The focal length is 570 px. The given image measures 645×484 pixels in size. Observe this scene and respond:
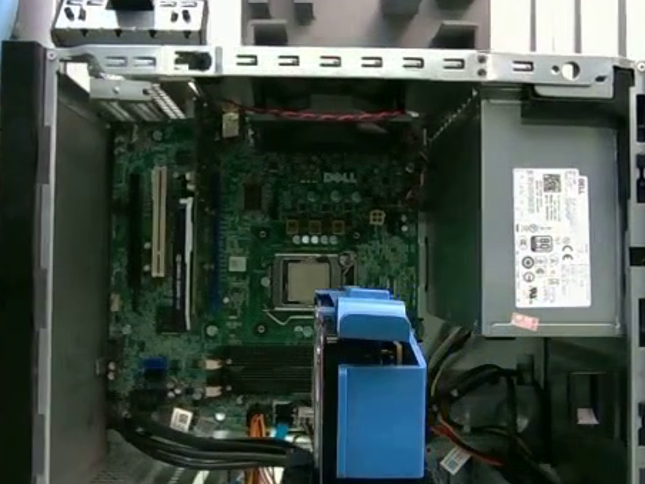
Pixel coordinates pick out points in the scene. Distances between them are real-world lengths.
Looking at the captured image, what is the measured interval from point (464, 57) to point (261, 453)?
27.8 centimetres

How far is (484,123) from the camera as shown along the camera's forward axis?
1.035 ft

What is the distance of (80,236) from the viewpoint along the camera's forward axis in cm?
39.0

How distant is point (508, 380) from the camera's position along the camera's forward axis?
45.4cm

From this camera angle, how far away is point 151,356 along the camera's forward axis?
441mm

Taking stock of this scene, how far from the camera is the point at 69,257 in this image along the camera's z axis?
1.208 ft

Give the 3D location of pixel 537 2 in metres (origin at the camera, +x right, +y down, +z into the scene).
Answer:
(0.184, -0.206, 0.483)

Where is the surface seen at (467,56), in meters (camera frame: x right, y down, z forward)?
(0.077, -0.099, 0.300)

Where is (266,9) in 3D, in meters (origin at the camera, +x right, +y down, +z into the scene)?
(-0.045, -0.186, 0.454)

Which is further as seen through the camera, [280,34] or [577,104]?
[280,34]

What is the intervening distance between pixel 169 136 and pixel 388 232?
0.191 m

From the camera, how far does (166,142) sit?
0.450 m

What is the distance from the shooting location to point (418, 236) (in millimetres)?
461

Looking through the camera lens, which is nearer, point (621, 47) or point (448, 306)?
point (448, 306)

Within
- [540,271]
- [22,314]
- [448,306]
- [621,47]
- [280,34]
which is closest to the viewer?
[22,314]

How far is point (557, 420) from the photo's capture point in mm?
439

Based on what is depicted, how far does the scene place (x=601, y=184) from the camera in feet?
1.034

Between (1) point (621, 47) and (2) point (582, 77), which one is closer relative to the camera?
(2) point (582, 77)

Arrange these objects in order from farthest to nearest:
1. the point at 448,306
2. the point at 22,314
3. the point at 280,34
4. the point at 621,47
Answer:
the point at 621,47 → the point at 280,34 → the point at 448,306 → the point at 22,314

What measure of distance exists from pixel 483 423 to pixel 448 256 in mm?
159

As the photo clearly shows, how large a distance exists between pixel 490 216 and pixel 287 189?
0.611 feet

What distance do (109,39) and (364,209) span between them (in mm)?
220

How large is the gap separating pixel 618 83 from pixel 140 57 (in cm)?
25.9
